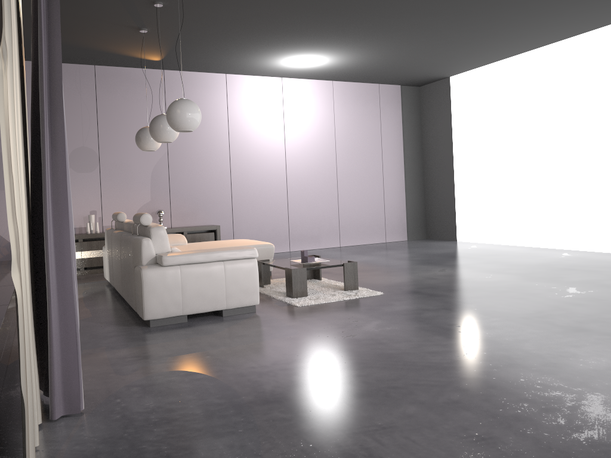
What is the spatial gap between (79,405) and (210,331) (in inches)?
57.5

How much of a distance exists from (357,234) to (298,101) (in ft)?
8.65

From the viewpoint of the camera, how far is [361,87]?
9.78 m

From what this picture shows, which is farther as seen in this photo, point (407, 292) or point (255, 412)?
point (407, 292)

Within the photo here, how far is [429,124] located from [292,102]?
9.31 ft

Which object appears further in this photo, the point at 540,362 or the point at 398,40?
the point at 398,40

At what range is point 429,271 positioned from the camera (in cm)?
613

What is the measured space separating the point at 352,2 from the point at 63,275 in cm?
448

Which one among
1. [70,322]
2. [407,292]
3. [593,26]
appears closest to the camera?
[70,322]

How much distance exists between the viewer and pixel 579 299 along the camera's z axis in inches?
169

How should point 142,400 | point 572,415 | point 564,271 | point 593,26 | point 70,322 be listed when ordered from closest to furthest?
point 572,415 → point 70,322 → point 142,400 → point 564,271 → point 593,26

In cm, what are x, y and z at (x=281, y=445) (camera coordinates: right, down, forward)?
(-9, 91, 198)

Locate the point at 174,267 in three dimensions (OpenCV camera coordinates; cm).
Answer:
(-100, 49, 404)

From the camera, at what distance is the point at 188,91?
329 inches

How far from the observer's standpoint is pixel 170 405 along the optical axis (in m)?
2.43

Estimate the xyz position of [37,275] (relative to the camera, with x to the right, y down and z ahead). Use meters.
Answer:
(-1.35, 0.37, 2.67)

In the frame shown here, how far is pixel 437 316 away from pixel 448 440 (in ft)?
6.57

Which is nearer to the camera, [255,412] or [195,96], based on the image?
[255,412]

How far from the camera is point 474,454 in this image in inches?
72.7

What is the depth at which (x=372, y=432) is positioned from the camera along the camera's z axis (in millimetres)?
2058

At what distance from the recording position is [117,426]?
222 centimetres

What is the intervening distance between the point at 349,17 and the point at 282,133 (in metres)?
3.18

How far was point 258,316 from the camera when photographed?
165 inches
